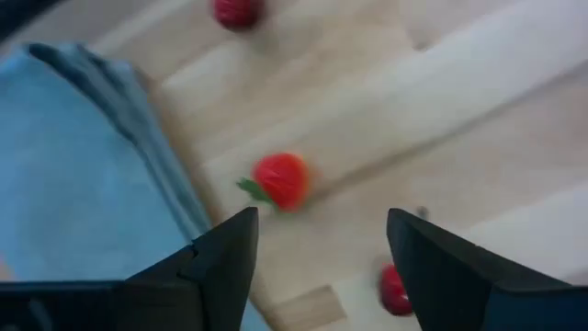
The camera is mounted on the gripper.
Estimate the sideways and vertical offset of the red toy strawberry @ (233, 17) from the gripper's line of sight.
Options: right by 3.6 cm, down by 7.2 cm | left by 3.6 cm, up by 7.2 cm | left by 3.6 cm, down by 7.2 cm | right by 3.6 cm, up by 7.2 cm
left by 3.6 cm, up by 7.2 cm
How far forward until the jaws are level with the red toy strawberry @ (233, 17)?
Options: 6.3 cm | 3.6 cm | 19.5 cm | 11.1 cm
3.6 cm
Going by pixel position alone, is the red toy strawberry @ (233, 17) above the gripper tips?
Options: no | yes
yes
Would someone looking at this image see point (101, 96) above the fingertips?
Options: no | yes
yes
